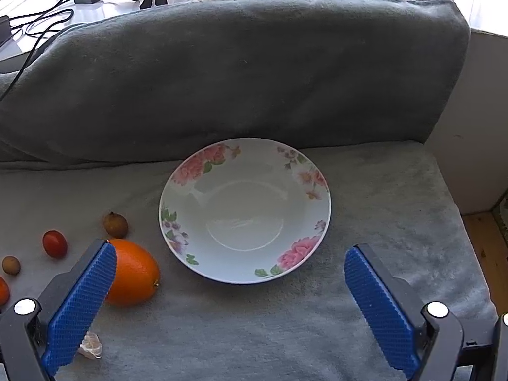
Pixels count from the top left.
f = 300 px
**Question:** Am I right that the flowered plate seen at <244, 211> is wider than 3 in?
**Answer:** Yes

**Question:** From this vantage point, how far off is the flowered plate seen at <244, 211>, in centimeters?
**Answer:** 33.5 cm

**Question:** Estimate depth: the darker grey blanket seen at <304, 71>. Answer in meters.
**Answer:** 0.307 m

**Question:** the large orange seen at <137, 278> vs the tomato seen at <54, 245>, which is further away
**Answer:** The tomato

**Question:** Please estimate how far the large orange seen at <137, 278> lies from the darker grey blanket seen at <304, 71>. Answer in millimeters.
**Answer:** 264 mm

